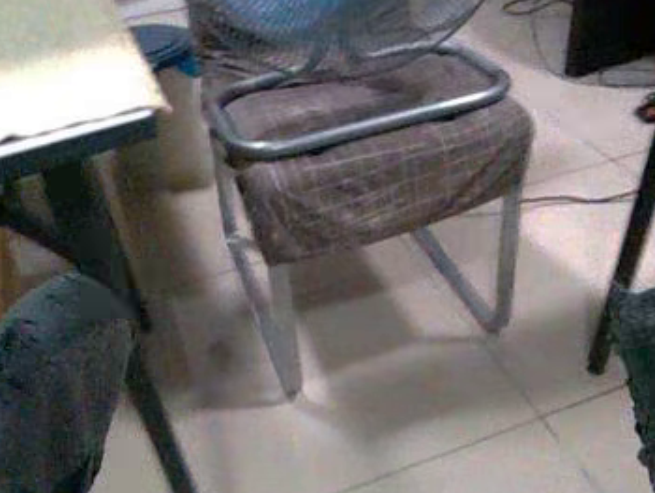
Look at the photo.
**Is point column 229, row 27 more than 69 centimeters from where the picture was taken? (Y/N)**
Y

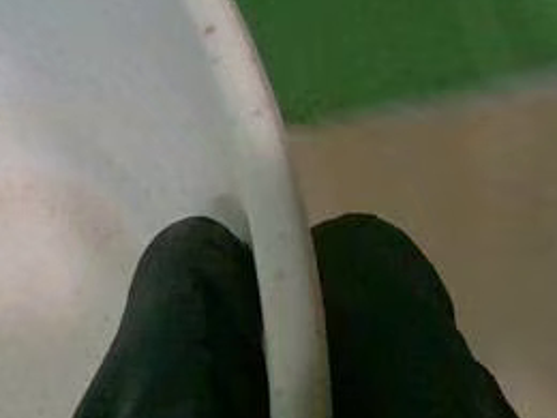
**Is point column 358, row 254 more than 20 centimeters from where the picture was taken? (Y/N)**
N

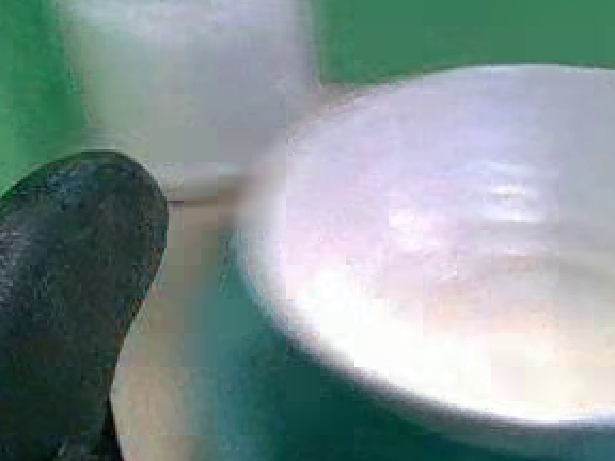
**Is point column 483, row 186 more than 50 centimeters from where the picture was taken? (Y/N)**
N

